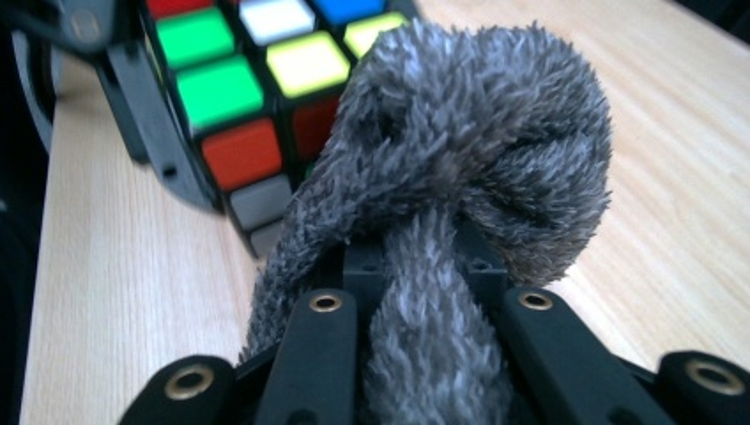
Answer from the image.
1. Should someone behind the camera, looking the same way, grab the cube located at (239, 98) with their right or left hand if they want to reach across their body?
Right.
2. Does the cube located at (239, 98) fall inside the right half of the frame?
No.
